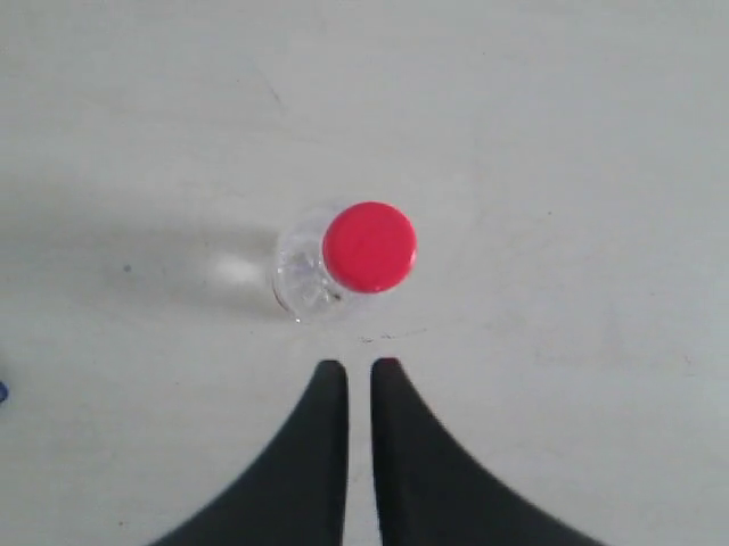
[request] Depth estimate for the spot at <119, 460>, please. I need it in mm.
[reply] 376 mm
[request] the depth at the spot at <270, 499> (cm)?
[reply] 7.0 cm
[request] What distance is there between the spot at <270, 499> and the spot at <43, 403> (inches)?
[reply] 14.5 in
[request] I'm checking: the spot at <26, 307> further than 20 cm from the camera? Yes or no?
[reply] Yes
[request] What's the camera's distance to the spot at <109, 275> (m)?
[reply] 0.388 m
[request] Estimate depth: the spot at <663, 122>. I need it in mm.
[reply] 471 mm
